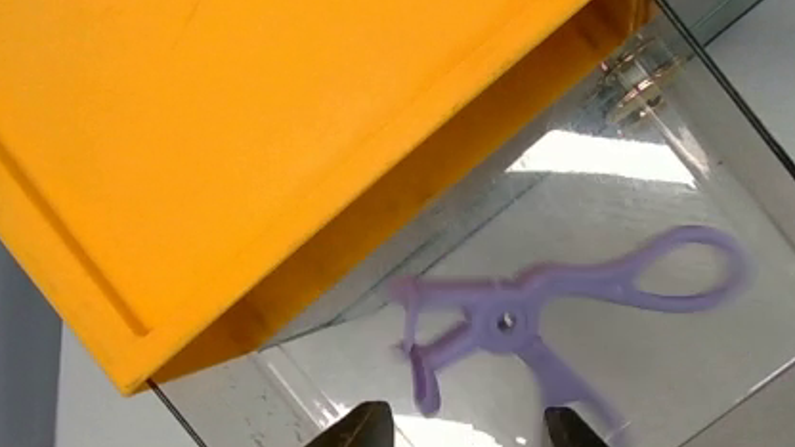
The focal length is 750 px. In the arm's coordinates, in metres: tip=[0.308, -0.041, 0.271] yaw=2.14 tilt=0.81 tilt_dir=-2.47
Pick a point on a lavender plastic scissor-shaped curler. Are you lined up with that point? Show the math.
Lavender plastic scissor-shaped curler: pixel (499, 310)
Where the gripper would land if lowered straight down: (537, 327)
Offset right in the image ~ -0.021 m
Offset up in the image ~ 0.008 m
Image right, in the arm's axes = (cos(yaw), sin(yaw)) = (cos(2.14), sin(2.14)) = (-0.539, 0.842)
Image up, in the arm's axes = (-sin(yaw), cos(yaw)) = (-0.842, -0.539)
Move = offset right * image right + offset up * image up = -0.021 * (-0.539, 0.842) + 0.008 * (-0.842, -0.539) = (0.005, -0.022) m
New position = tip + move = (0.308, -0.041) + (0.005, -0.022) = (0.313, -0.063) m
Distance to move = sqrt(0.005**2 + (-0.022)**2) = 0.023 m
Lined up (within 0.02 m)? 0.023 >= 0.02, so no
